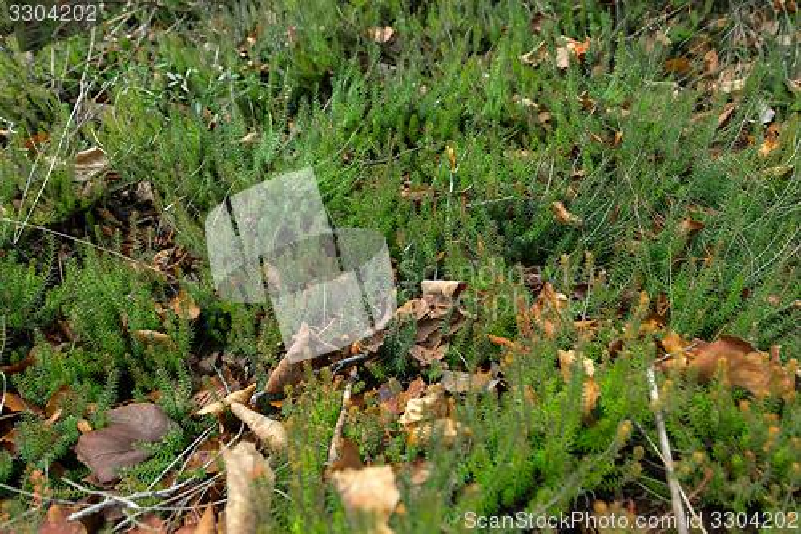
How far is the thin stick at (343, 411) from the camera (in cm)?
81.4
